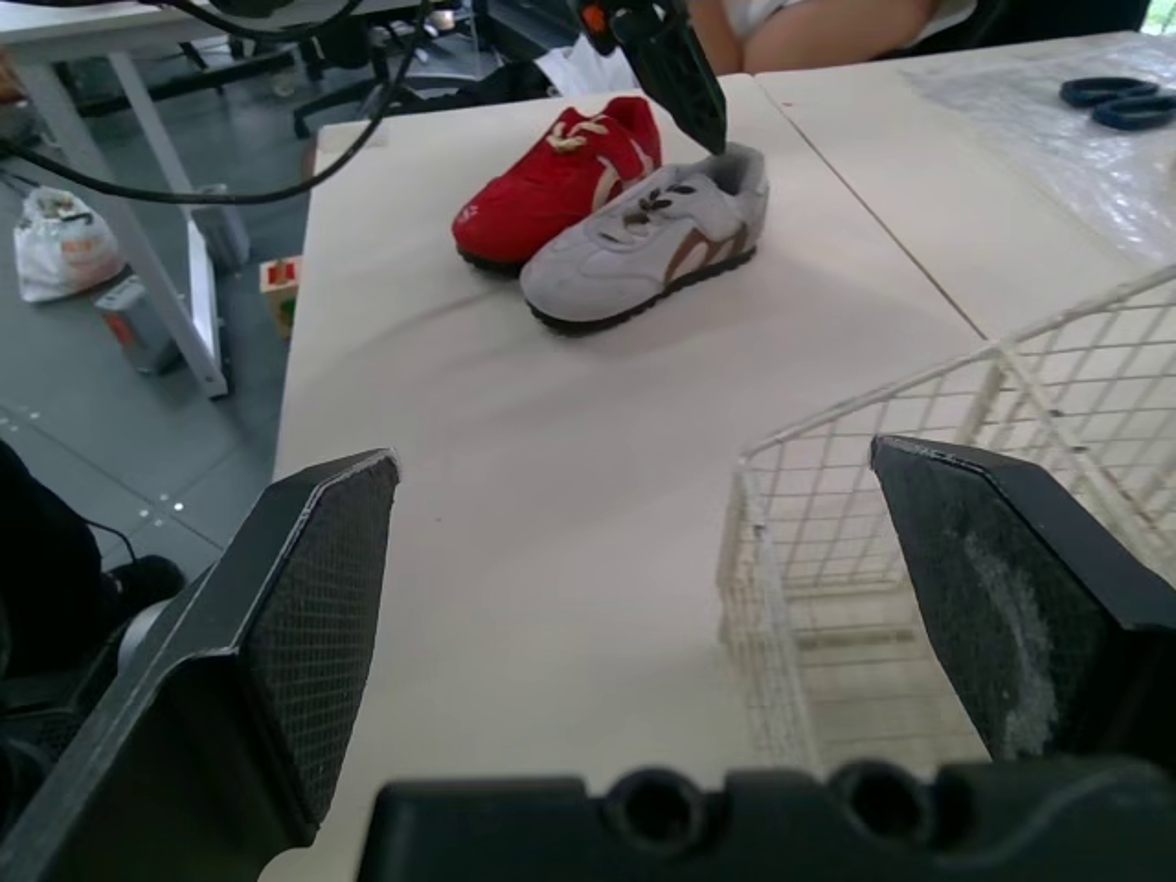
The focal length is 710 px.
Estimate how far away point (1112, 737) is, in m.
0.060
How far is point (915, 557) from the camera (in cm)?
9.0
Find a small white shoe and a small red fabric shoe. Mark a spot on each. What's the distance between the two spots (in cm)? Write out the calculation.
Small white shoe: pixel (688, 225), depth ≈ 39.8 cm
Small red fabric shoe: pixel (590, 157), depth ≈ 44.1 cm
Offset in the image plane ≈ 7.8 cm
Depth offset = 44.1 - 39.8 = 4.3 cm
Distance = √(offset in the image plane² + depth offset²) = √(7.8² + 4.3²) = 8.9 cm
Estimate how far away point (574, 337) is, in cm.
40.2
